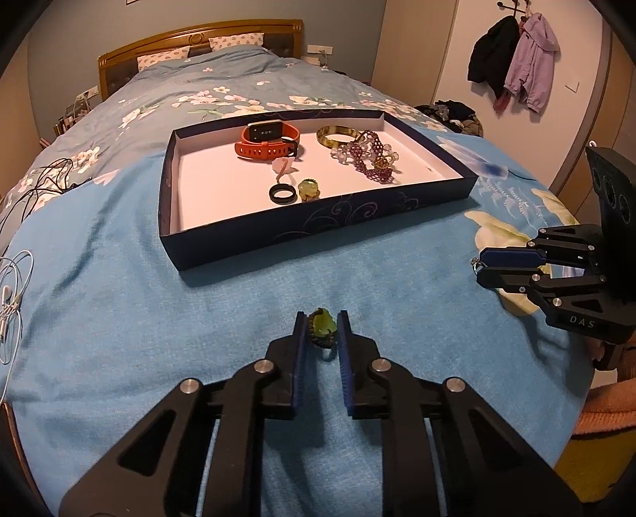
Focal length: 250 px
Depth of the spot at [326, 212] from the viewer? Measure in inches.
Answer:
about 6.4 inches
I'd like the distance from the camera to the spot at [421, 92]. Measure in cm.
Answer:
about 163.3 centimeters
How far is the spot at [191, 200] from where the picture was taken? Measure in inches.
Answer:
about 7.3 inches
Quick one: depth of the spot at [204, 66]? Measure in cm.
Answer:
about 112.8 centimeters
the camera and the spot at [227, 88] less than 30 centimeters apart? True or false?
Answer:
false
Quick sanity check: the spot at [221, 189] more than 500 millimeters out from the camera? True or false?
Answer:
false
